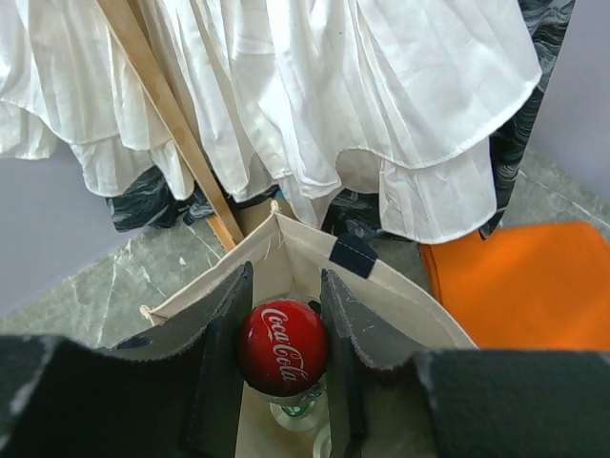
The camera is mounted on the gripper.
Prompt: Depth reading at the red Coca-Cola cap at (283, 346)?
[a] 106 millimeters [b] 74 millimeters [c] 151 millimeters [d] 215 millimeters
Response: a

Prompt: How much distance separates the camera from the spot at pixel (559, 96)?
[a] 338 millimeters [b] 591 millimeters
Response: b

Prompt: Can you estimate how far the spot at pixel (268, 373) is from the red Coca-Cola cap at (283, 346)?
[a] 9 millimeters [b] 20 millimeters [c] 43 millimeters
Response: a

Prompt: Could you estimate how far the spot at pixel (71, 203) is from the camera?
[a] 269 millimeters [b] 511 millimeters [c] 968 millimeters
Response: b

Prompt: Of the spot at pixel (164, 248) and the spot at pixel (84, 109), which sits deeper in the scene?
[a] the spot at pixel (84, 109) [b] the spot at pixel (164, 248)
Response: b

